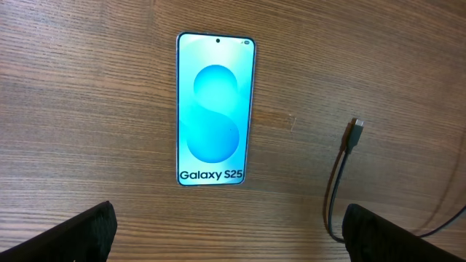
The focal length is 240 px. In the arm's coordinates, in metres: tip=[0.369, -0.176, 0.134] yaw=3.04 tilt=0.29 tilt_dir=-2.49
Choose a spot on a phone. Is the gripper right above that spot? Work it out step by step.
Phone: at (215, 57)
Where the gripper would land: (201, 131)
Offset right in the image ≈ 0.013 m
Offset up in the image ≈ 0.067 m
Image right, in the arm's axes = (cos(yaw), sin(yaw)) = (cos(3.04), sin(3.04)) = (-0.995, 0.101)
Image up, in the arm's axes = (-sin(yaw), cos(yaw)) = (-0.101, -0.995)
Move = offset right × image right + offset up × image up = 0.013 × (-0.995, 0.101) + 0.067 × (-0.101, -0.995) = (-0.020, -0.065) m
New position = tip + move = (0.369, -0.176) + (-0.020, -0.065) = (0.349, -0.241) m
Length of the move = √((-0.020)² + (-0.065)²) = 0.068 m
Lined up (within 0.02 m)? 0.068 ≥ 0.02, so no
